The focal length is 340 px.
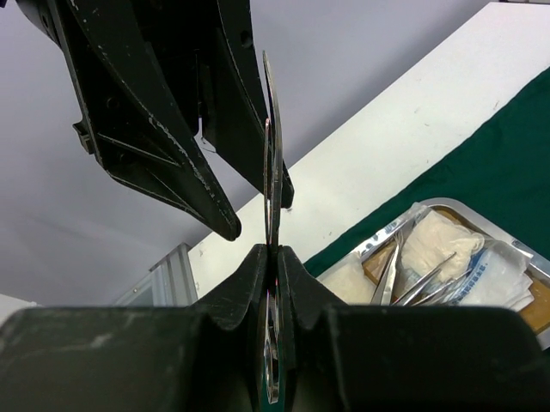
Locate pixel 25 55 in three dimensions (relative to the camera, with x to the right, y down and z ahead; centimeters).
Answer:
(-31.5, -19.0, 42.5)

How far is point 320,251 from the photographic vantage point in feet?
1.51

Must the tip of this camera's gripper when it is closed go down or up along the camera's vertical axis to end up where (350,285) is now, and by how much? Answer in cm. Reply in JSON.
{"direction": "down", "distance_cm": 7.2}

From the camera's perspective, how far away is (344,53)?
578 millimetres

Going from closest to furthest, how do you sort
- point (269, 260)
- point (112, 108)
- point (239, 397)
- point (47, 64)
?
1. point (239, 397)
2. point (269, 260)
3. point (112, 108)
4. point (47, 64)

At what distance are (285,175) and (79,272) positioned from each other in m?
0.60

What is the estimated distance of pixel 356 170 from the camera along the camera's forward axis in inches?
20.44

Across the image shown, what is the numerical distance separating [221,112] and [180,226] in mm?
499

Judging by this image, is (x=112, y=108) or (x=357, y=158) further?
(x=357, y=158)

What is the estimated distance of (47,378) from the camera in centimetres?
3.0

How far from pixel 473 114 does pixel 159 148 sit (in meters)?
0.46

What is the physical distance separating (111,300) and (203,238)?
0.747ft

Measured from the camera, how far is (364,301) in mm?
364

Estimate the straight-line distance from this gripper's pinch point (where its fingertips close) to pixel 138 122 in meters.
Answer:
0.08

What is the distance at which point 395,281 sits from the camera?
364 mm

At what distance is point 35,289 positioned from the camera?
23.92 inches

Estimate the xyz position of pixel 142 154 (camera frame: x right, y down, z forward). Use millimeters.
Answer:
(-61, -24, 156)

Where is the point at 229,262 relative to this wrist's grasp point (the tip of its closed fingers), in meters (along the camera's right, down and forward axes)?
(-0.068, 0.076, 0.409)

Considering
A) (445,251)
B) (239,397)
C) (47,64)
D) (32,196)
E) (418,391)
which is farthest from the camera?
(32,196)

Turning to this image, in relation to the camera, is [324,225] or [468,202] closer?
[468,202]

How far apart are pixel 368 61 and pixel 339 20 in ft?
0.31

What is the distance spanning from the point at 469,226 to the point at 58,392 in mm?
400

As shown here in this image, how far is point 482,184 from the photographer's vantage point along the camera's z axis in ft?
1.25

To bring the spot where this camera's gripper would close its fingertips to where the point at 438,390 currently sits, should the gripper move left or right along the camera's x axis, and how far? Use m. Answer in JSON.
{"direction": "right", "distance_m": 0.017}

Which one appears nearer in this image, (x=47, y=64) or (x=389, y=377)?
(x=389, y=377)

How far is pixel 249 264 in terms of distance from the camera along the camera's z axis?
11.5 cm

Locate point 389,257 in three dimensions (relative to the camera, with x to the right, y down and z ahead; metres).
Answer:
(0.133, 0.059, 0.384)
